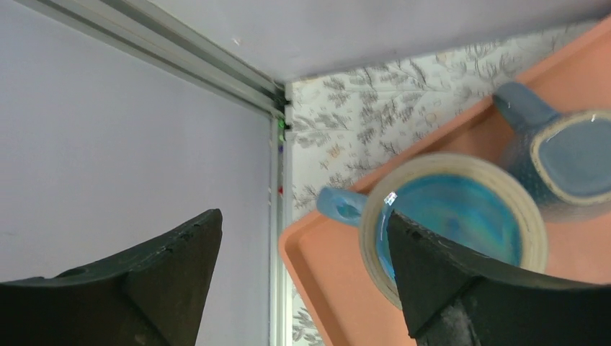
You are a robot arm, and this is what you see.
If the tan-rimmed mug at pixel (461,215) were knocked straight sideways toward the farther of the photo's left and right edges, which edge would it head for, right or left? Answer: left
To move the view from the grey-blue mug at pixel (576,155) over to the tan-rimmed mug at pixel (461,215), should the frame pan right or left? Answer: left
Would you need to subtract from the grey-blue mug at pixel (576,155)'s x-coordinate to reach the centre's x? Answer: yes
If the photo were read like a map with north at the top, which of the tan-rimmed mug at pixel (461,215) or the grey-blue mug at pixel (576,155) would be further south? Answer: the tan-rimmed mug
